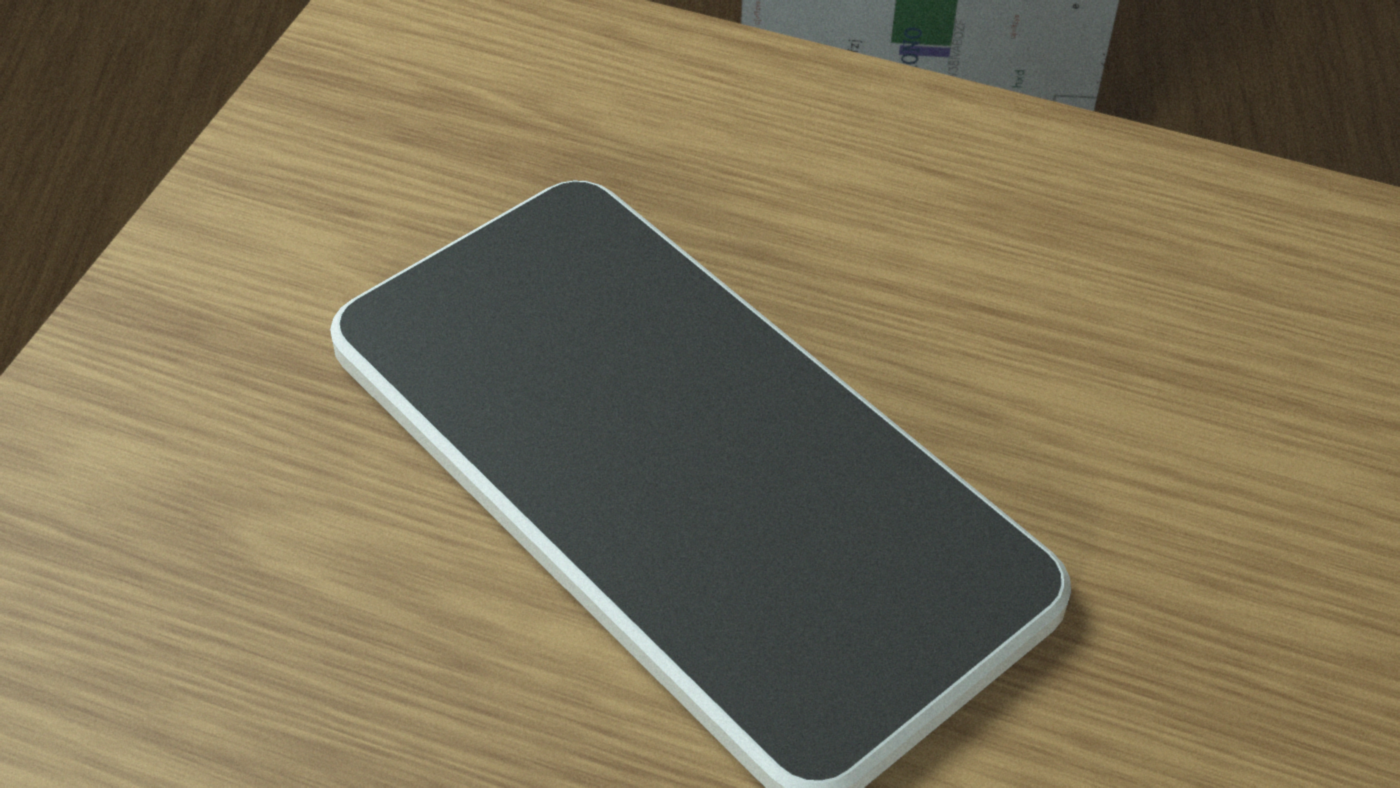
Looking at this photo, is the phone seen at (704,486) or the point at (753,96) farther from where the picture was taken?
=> point at (753,96)
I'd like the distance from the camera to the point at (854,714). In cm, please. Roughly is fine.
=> 33
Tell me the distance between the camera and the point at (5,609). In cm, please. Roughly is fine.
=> 35
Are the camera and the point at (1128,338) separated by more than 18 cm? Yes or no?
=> yes
